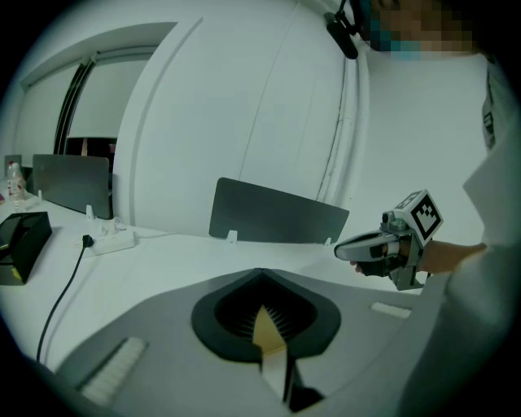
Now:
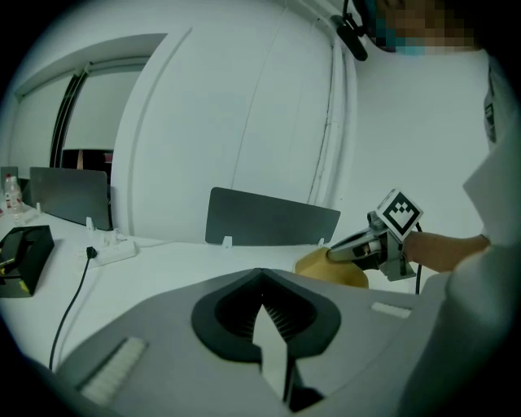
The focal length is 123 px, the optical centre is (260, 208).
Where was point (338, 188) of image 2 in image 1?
[347, 187]
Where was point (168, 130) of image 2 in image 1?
[175, 117]
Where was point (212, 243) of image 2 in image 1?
[215, 236]
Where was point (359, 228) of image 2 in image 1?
[367, 229]
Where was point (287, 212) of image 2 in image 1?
[296, 208]
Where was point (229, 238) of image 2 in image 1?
[235, 232]
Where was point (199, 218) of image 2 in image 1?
[204, 210]
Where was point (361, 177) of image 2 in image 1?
[372, 177]
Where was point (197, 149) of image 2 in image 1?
[204, 138]
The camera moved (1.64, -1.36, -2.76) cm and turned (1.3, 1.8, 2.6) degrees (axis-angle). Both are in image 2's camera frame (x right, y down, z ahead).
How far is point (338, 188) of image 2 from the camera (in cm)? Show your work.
Match in image 1: (347, 187)
Lens distortion: too large to triangulate
Estimated depth ≈ 78.4 cm
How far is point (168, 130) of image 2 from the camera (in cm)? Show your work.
Match in image 1: (175, 117)
Lens distortion: too large to triangulate
Estimated depth ≈ 39.6 cm
